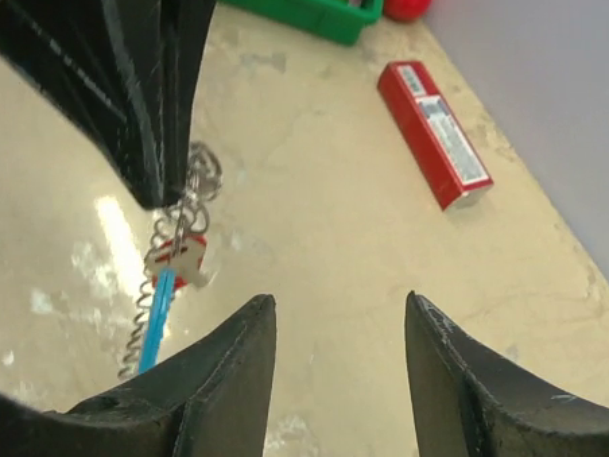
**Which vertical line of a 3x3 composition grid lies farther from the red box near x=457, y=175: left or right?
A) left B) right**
A

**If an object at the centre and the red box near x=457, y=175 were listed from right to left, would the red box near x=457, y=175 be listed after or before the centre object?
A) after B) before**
B

